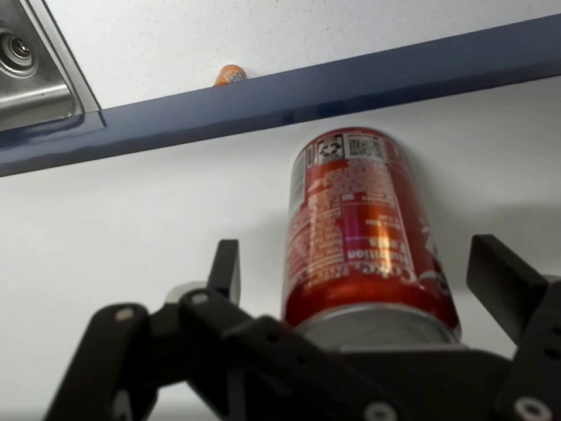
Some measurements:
[request] Which one is less deep in the scene, the surface at x=352, y=219 or the surface at x=559, y=328?
[reply] the surface at x=559, y=328
[request] Can you measure the can located at x=357, y=228 to the surface at x=138, y=310? Report lengths in centimeters.
[reply] 7.6 centimetres
[request] Which is the more distant of the surface at x=138, y=310 and the can located at x=357, y=228?
[reply] the can located at x=357, y=228
[request] Quick check: how far is the surface at x=364, y=306 from the surface at x=352, y=219? Report lengths in centimeters.
[reply] 3.5 centimetres
[request] How far away from the viewer does the surface at x=364, y=306 sit? Report lengths in centimeters.
[reply] 12.7 centimetres
[request] I need to know if the surface at x=445, y=381 is closer than 7 centimetres to the camera.
[reply] no
[request] Is distance camera to the surface at x=380, y=115 smaller than 30 centimetres?
[reply] yes
[request] Work out how far the surface at x=559, y=328 is from the surface at x=314, y=110. Report lengths in centimeters.
[reply] 13.7 centimetres
